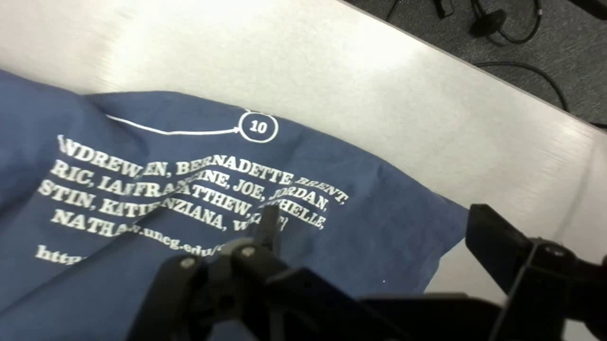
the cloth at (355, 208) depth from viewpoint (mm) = 295
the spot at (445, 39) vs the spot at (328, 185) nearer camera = spot at (328, 185)
